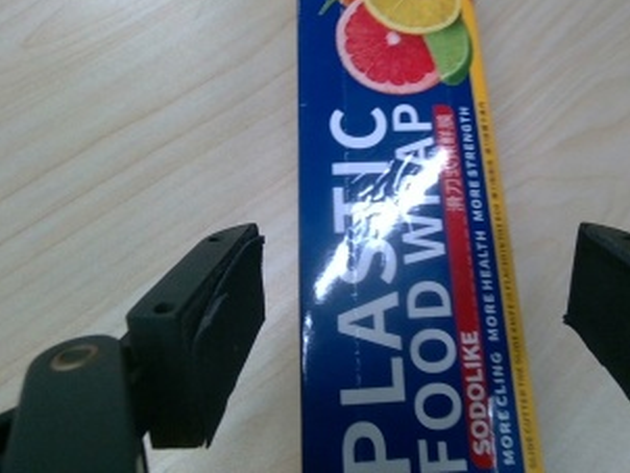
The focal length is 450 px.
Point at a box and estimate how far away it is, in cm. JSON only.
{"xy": [418, 392], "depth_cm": 9.5}
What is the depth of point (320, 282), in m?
0.10
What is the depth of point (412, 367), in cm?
9.7
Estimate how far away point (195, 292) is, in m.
0.07
